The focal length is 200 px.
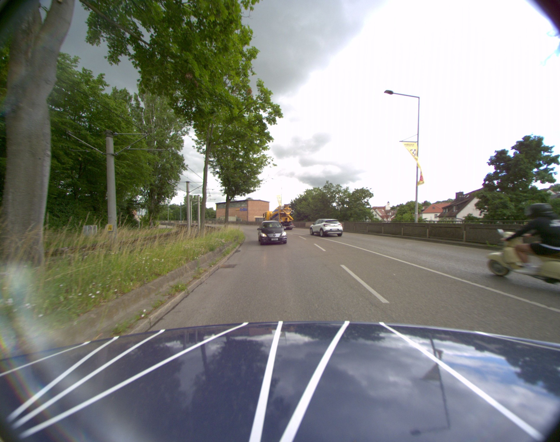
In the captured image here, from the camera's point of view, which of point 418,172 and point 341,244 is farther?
point 418,172

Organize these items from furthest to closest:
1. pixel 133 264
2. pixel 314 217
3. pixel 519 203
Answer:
1. pixel 314 217
2. pixel 519 203
3. pixel 133 264

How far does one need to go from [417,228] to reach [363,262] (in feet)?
25.0

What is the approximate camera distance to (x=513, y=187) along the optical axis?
14232mm

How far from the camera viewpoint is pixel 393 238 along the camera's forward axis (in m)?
14.0

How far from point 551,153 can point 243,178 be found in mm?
21175

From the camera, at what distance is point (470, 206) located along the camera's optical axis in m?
36.5

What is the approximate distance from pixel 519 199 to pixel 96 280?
70.5 ft

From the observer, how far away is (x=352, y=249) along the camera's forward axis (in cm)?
1048

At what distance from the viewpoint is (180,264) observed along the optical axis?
555cm

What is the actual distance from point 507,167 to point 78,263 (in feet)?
75.2

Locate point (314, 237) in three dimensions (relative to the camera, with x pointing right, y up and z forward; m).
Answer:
(2.97, -1.30, 17.74)

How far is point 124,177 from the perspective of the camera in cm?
2305

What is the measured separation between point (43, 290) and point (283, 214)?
2688 cm

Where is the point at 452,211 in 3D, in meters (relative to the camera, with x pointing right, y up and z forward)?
(36.79, 2.48, 42.17)

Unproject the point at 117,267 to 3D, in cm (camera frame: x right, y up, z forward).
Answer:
(-307, -83, 369)

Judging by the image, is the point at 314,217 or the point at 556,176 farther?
the point at 314,217

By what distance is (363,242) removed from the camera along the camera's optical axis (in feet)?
44.0

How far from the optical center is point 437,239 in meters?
11.0

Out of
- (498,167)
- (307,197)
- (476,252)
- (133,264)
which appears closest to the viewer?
(133,264)

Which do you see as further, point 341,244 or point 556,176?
point 556,176

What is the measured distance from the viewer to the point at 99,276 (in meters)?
3.09

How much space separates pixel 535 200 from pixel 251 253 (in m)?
18.3
